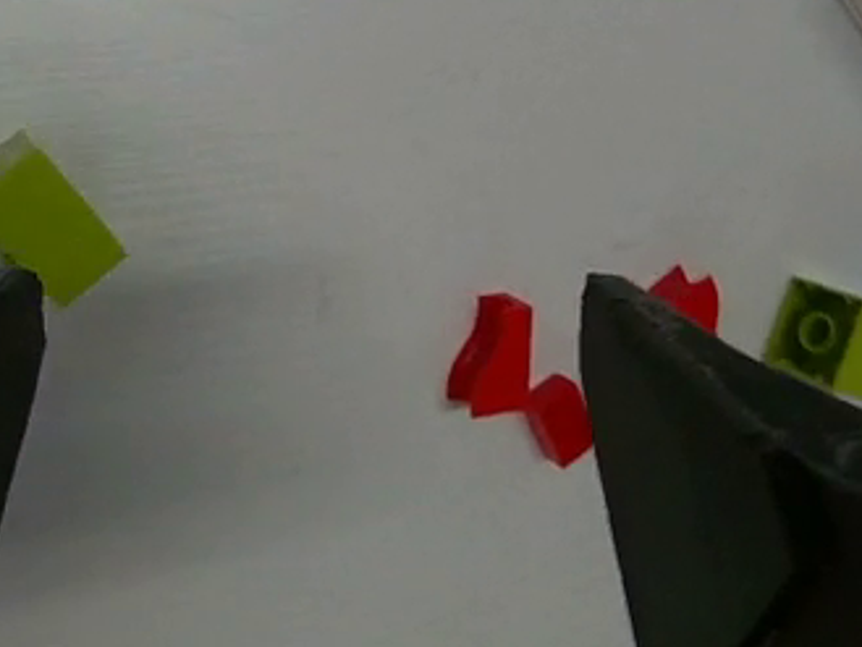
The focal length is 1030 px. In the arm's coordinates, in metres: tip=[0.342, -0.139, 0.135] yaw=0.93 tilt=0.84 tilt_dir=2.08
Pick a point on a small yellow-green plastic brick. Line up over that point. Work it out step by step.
Small yellow-green plastic brick: pixel (22, 208)
Going straight down, the gripper lands at: (123, 185)
Gap right in the picture ≈ -0.028 m
Gap up in the picture ≈ 0.001 m
Picture right, in the arm's axes = (cos(yaw), sin(yaw)) = (cos(0.93), sin(0.93)) = (0.598, 0.802)
Picture up, in the arm's axes = (-sin(yaw), cos(yaw)) = (-0.802, 0.598)
Move = gap right × picture right + gap up × picture up = -0.028 × (0.598, 0.802) + 0.001 × (-0.802, 0.598) = (-0.018, -0.022) m
Target = tip + move = (0.342, -0.139) + (-0.018, -0.022) = (0.324, -0.161) m
Length of the move = √((-0.018)² + (-0.022)²) = 0.028 m
Already lined up (within 0.02 m)? 0.028 ≥ 0.02, so no
